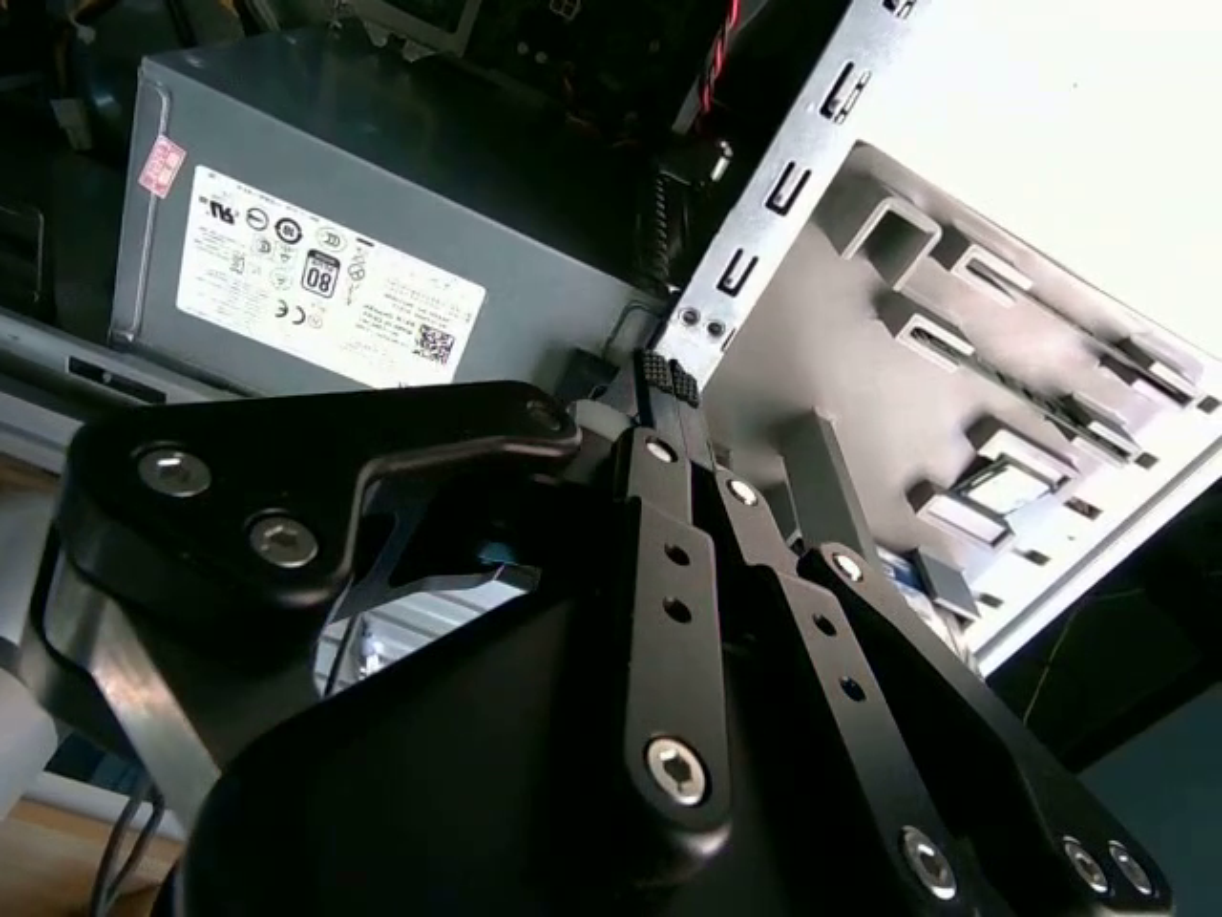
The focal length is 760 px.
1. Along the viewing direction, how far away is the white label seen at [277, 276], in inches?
8 in.
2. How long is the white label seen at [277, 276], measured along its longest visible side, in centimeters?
8 cm.
